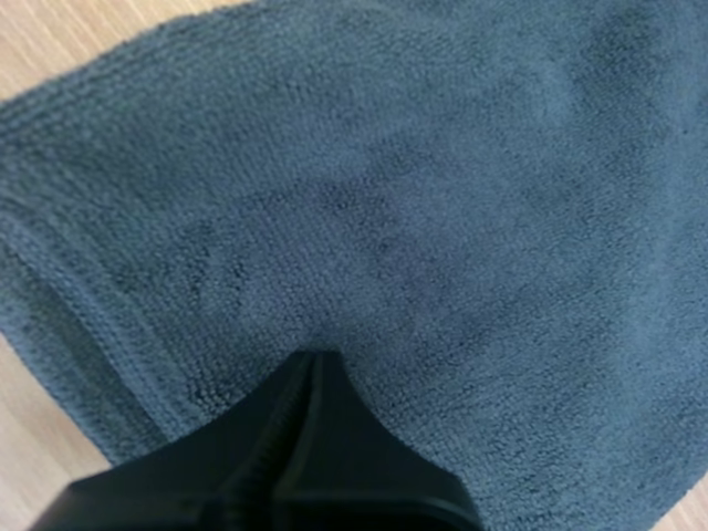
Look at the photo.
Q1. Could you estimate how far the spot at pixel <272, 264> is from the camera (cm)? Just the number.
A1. 12.0

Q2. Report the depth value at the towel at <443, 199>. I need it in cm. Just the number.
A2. 13.0

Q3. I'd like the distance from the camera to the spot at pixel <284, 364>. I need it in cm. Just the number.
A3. 11.0

